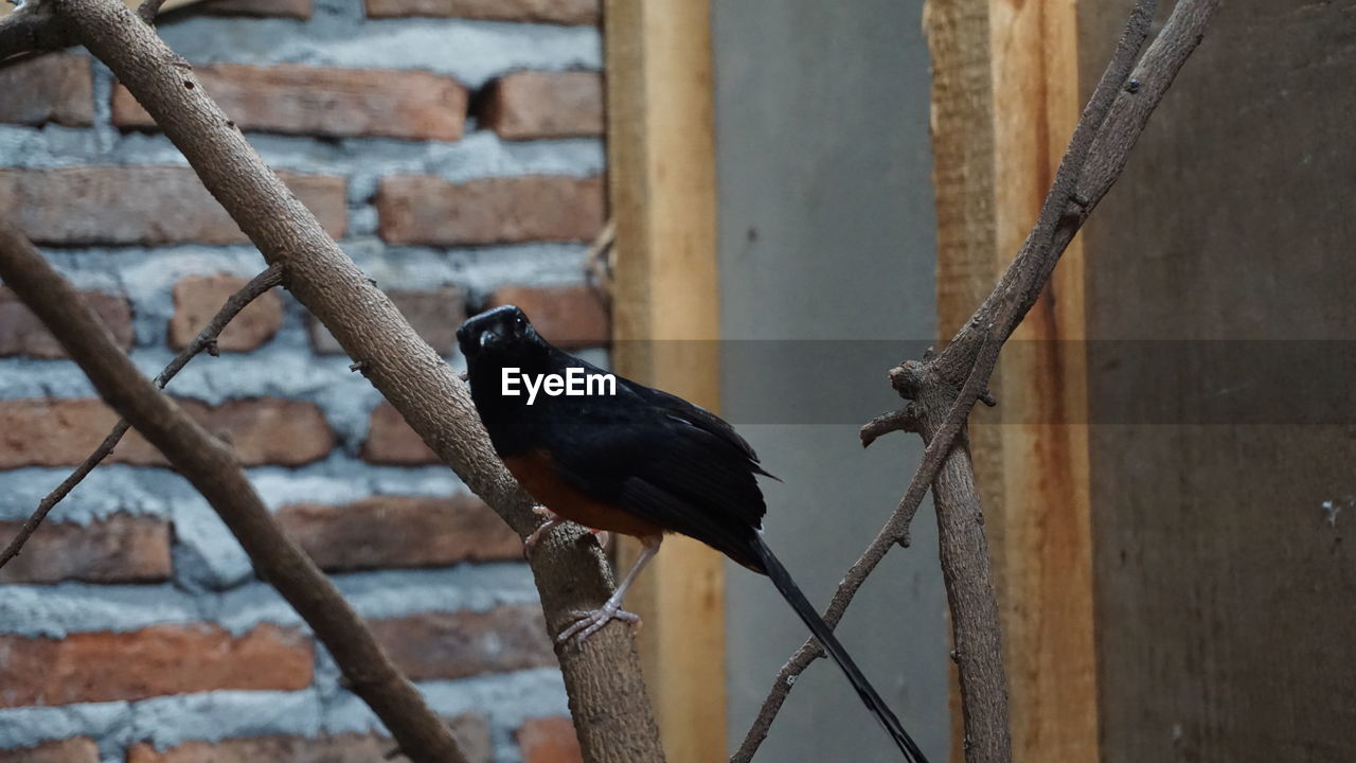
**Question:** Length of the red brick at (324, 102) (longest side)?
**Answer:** Looks like 20.0 centimeters.

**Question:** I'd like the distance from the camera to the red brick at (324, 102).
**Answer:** 107.2 centimeters.

